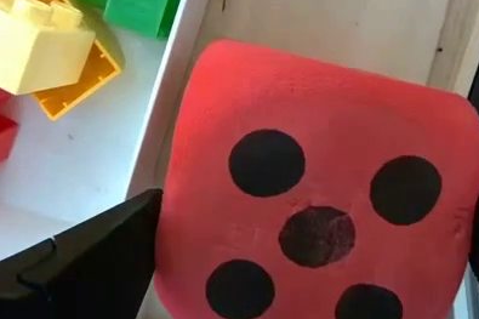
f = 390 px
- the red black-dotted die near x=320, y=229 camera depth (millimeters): 85
